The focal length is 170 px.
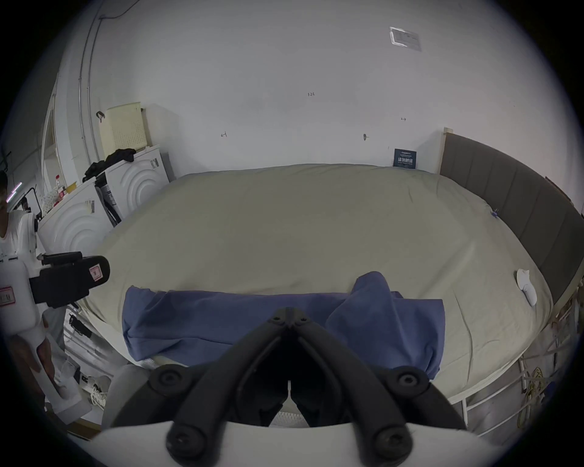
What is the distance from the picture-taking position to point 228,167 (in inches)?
47.92

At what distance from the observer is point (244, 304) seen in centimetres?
26.2

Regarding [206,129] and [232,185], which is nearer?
[232,185]

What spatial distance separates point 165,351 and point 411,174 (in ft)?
4.070

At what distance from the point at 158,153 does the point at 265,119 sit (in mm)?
931

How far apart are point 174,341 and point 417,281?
471mm

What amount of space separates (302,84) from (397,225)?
3.281 ft

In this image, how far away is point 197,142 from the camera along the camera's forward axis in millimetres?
1116

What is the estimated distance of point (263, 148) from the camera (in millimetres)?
1098

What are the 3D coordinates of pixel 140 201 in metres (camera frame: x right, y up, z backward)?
(-1.118, 0.238, -0.940)

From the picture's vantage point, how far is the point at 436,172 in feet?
3.134

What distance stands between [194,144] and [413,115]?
1625mm

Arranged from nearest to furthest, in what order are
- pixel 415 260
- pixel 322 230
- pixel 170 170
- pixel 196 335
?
1. pixel 196 335
2. pixel 415 260
3. pixel 322 230
4. pixel 170 170

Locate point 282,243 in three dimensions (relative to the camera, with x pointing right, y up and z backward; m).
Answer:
(-0.025, -0.024, -0.433)

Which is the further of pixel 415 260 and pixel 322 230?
pixel 322 230

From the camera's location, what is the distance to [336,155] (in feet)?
3.464

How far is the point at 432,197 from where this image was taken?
1.869ft

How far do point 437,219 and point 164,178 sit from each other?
5.841 feet

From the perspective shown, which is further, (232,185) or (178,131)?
(178,131)

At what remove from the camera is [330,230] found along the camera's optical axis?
462 mm

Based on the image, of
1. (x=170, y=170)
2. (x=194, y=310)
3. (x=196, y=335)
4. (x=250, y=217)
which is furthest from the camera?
(x=170, y=170)

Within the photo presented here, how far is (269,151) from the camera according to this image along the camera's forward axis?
110.7 cm

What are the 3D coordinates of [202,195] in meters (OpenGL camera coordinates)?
(-0.448, 0.194, -0.781)
